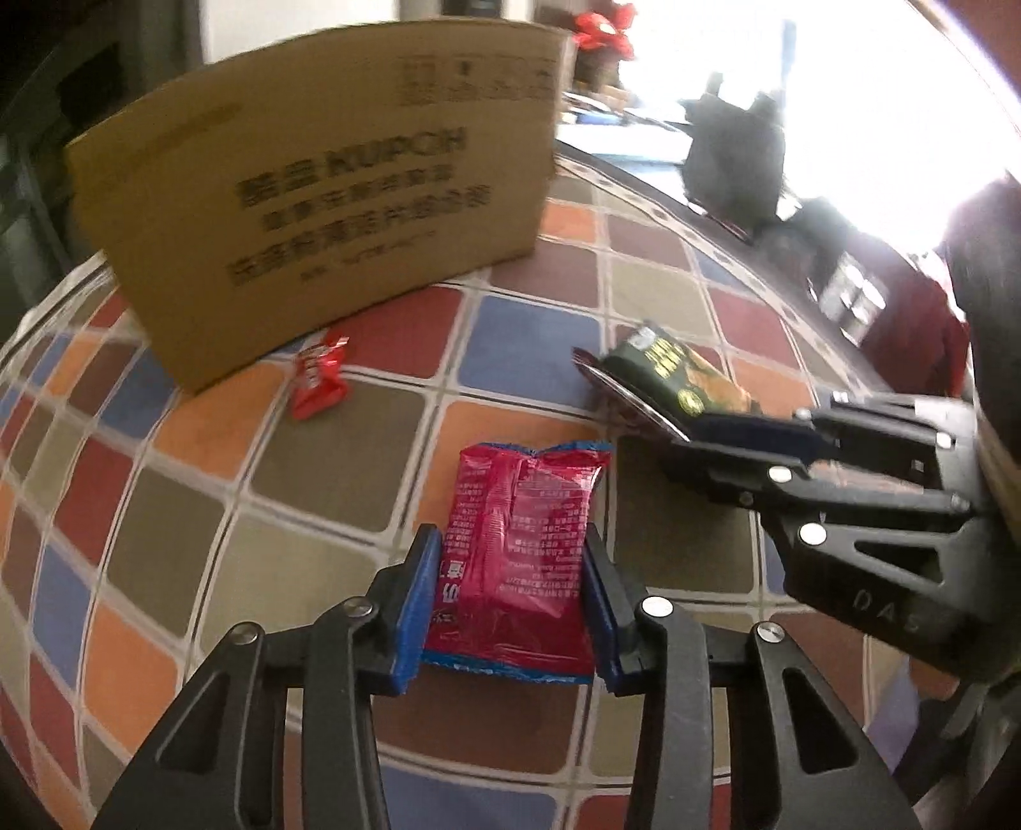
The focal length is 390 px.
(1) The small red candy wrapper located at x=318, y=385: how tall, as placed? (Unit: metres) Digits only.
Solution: 0.016
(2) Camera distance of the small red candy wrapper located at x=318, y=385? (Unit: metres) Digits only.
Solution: 0.157
